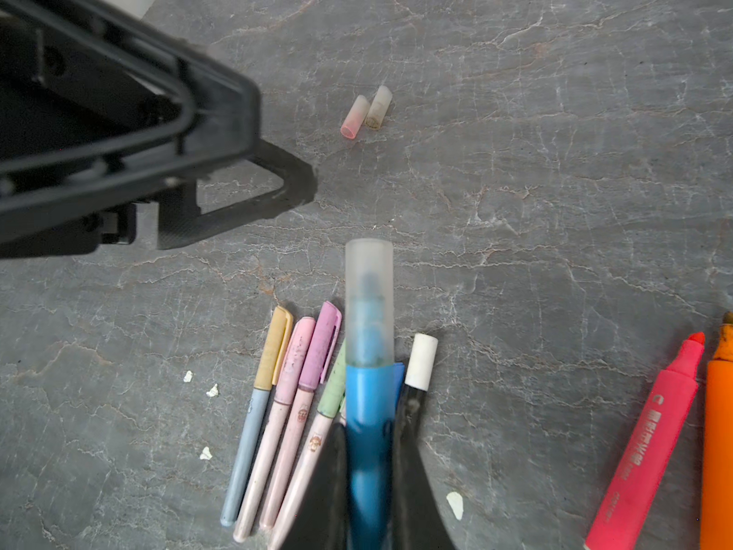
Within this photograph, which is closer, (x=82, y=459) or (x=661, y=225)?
(x=661, y=225)

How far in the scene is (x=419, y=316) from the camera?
0.220 m

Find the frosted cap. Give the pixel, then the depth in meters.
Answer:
[369, 285], 0.092 meters

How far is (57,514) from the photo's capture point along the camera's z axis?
258 mm

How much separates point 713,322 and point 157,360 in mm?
391

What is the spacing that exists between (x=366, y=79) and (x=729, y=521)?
369mm

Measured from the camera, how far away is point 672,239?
18.9 cm

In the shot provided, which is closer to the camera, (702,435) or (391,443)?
(391,443)

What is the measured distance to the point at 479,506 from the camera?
0.176 metres

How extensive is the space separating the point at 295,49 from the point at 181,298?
0.970ft

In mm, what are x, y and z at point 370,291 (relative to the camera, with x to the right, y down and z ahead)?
(1, 4, 92)

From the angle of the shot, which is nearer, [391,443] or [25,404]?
[391,443]

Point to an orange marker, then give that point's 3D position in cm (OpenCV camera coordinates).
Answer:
(725, 442), at (16.4, 7.2, 14.4)

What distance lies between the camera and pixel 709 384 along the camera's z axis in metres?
0.155

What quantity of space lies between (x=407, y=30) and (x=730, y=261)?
318 millimetres

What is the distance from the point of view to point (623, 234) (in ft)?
0.648

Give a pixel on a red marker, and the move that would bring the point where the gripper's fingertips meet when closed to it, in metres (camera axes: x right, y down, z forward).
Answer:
[650,438], offset (0.138, 0.027, 0.057)

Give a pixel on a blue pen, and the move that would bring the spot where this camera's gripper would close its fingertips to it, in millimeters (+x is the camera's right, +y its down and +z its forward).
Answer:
(366,395), offset (1, -16, -8)

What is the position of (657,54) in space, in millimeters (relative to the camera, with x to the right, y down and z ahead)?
(220, -156, 228)

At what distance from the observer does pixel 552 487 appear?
16.9 cm

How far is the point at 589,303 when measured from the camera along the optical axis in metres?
0.191
